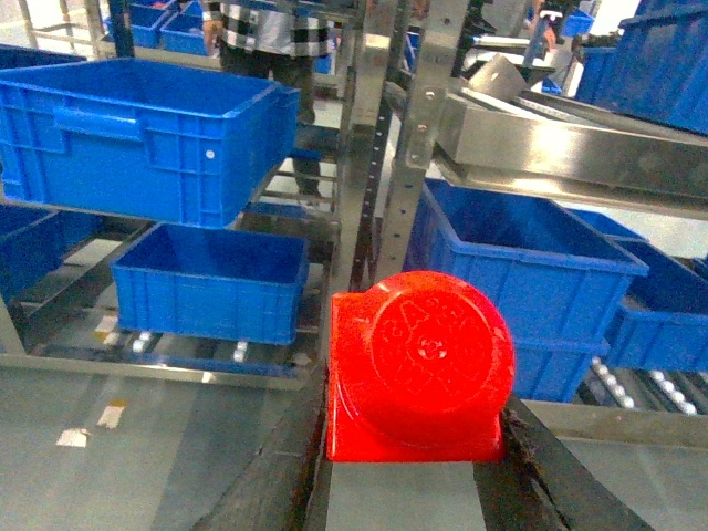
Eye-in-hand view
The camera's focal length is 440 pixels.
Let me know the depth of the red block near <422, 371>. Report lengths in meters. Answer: 0.067 metres
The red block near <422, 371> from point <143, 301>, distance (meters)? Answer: 1.076 metres
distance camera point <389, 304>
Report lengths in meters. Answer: 0.073 metres
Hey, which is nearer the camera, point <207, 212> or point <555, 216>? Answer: point <207, 212>
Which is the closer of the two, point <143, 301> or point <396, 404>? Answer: point <396, 404>
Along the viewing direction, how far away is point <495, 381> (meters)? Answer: 0.068 metres
